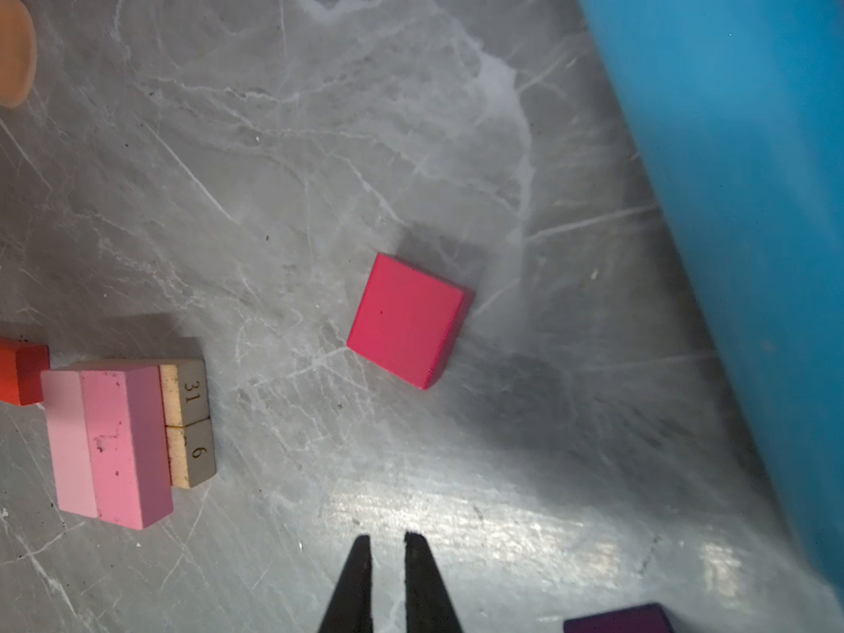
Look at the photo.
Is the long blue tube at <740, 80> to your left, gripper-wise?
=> no
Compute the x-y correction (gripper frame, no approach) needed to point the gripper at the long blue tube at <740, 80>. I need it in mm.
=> right: 62 mm / up: 94 mm
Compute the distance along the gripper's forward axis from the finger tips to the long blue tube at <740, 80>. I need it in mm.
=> 16 mm
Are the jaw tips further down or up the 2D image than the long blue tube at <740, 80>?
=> down
